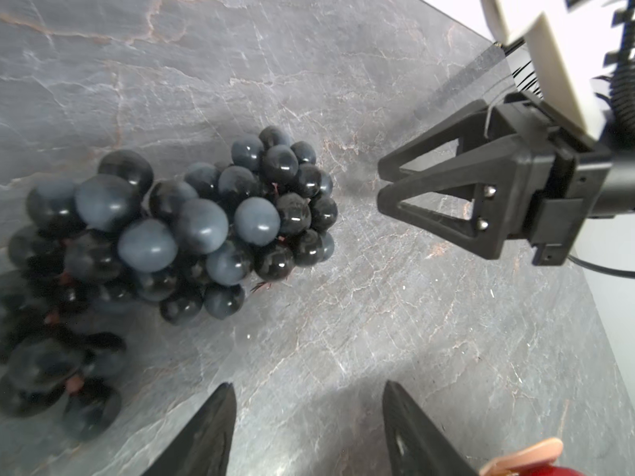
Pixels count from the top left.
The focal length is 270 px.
**If I'm looking through this camera, how far away is the grapes at (x=197, y=230)? Roughly is fine. Don't use digits.**
Nine centimetres

**If I'm looking through this camera, how far away is pixel (x=258, y=172)? Roughly is fine. Don't use digits.**
Thirteen centimetres

**If I'm looking through this camera, how far away is pixel (x=607, y=405)? Roughly is fine. Don't use digits.**
Forty-one centimetres

**If I'm looking through this camera, how far away is pixel (x=410, y=354)? Roughly is fine. Don't use digits.**
Twenty-one centimetres

**If I'm looking through this camera, how far away is pixel (x=61, y=373)? Roughly is fine. Don't use digits.**
Nine centimetres

**If I'm looking through this camera, how far away is pixel (x=612, y=348)? Roughly is fine. Don't use digits.**
Fifty-one centimetres

**Distance from pixel (x=343, y=148) to the grapes at (x=197, y=230)? Roughly is fine. Don't use digits.**
Seventeen centimetres

**I'm wondering how far pixel (x=410, y=354) is from pixel (x=133, y=170). Roughly is fine. Don't use digits.**
Twenty-one centimetres

